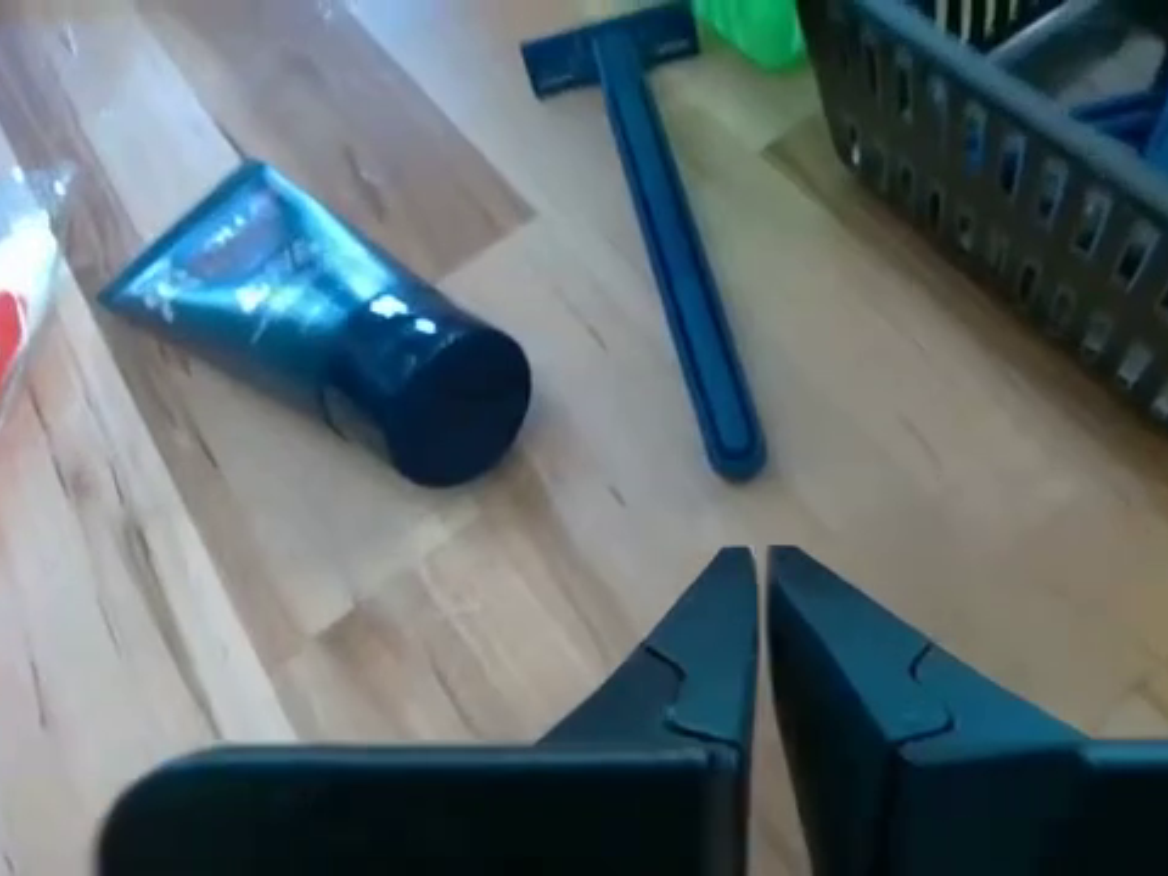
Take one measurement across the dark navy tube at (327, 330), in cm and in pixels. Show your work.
Real size ≈ 3.1 cm
Edge pixels: (287, 401), (375, 247)
Size in pixels = √((375 - 287)² + (401 - 247)²) = 177 px
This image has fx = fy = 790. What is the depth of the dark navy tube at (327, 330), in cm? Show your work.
Depth = focal length · real size / size in pixels = 790 · 3.1 / 177 = 13.8 cm
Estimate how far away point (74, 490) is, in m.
0.149
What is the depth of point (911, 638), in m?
0.075
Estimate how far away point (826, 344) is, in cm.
14.3
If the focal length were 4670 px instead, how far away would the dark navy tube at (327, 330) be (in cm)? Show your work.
Depth = focal length · real size / size in pixels = 4670 · 3.1 / 177 = 81.8 cm
